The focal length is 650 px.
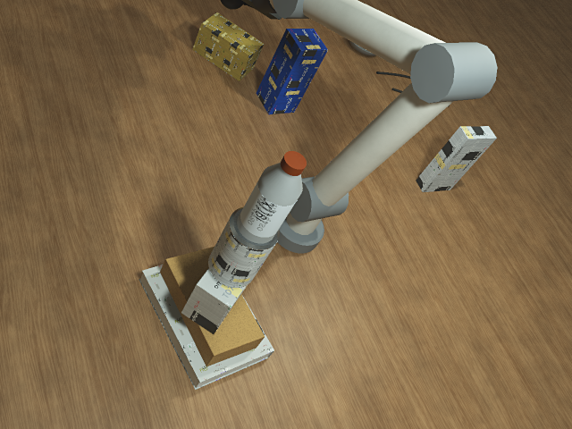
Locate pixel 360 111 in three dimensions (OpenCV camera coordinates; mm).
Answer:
(185, -256, 1621)

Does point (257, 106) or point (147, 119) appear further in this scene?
point (257, 106)

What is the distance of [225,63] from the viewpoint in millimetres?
1496

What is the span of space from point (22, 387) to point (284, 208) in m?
0.456

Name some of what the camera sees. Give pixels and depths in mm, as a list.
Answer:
- can (238, 256): 901 mm
- bottle (272, 198): 819 mm
- box (227, 46): 1467 mm

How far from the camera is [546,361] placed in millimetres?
1343

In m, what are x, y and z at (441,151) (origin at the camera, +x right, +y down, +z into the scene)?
(0.347, -0.140, 1.456)

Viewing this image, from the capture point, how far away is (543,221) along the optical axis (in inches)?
64.32

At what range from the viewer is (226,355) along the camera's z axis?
1015 millimetres

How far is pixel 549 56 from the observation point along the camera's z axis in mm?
2216

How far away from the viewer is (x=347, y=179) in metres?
1.099

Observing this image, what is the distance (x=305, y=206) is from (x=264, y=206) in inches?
13.56

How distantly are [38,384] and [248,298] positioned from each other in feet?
1.247

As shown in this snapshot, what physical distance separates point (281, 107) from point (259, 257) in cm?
64.7

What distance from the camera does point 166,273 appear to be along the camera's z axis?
3.483 ft

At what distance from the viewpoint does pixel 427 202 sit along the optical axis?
1506mm

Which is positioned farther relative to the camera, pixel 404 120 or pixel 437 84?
pixel 404 120
